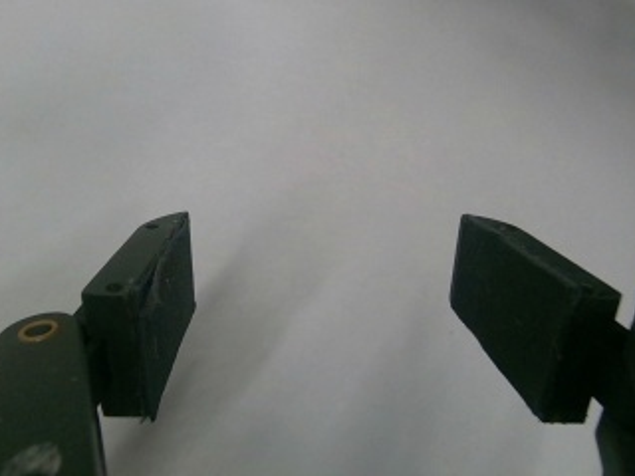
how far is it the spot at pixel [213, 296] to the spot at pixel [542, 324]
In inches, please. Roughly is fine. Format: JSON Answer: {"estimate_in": 4}
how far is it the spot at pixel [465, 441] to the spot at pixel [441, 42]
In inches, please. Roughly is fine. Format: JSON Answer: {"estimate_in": 7}
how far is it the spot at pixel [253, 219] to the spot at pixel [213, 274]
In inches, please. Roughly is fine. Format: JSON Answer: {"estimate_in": 1}
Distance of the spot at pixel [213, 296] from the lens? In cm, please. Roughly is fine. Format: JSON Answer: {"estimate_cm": 13}
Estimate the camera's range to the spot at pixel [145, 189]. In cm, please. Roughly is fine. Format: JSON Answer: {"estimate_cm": 14}
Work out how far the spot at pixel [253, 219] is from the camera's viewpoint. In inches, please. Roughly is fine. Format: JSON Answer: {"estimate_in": 6}
